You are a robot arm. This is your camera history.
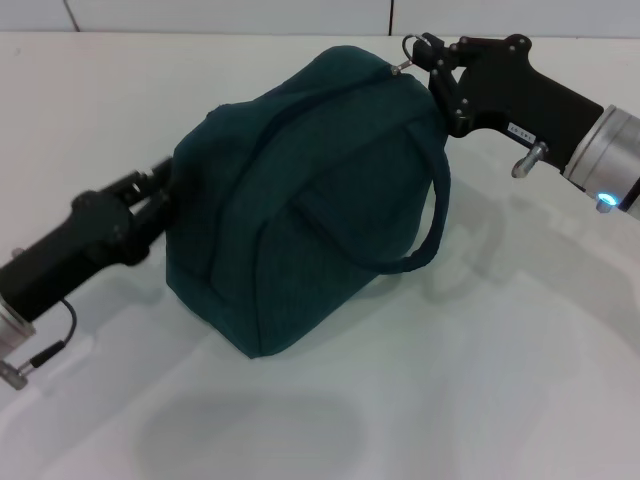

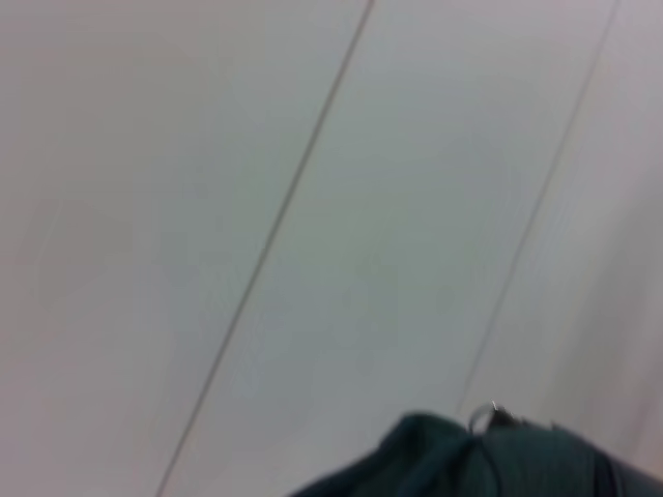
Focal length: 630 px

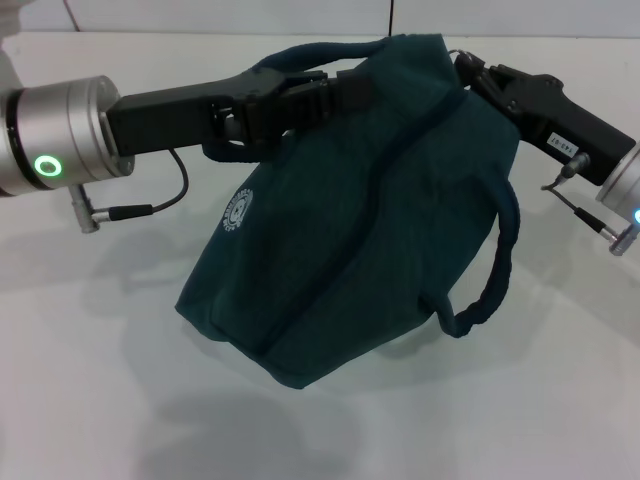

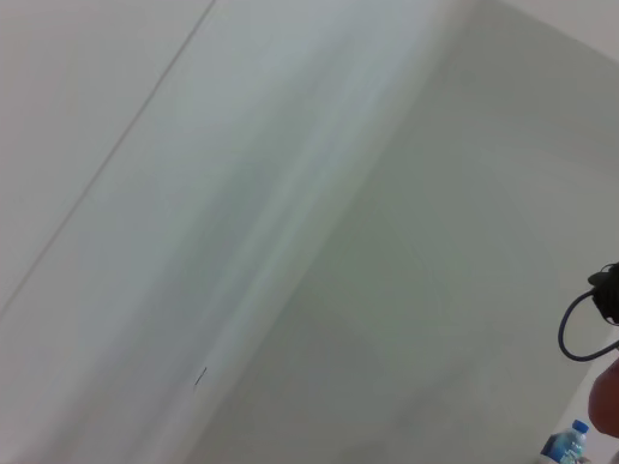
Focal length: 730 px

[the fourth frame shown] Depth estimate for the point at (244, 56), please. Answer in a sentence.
The estimated depth of the point at (244, 56) from the camera is 29.2 in.
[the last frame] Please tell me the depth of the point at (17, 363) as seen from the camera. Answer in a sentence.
By my estimate, the point at (17, 363) is 26.8 in from the camera.
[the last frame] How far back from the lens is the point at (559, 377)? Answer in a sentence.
The camera sees the point at (559, 377) at a depth of 65.5 in.
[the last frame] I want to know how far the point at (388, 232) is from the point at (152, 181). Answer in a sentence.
Going straight from the point at (388, 232) to the point at (152, 181) covers 40.7 in.
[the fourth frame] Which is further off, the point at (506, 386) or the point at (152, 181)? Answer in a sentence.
Of the point at (506, 386) and the point at (152, 181), the more distant from the viewpoint is the point at (506, 386).
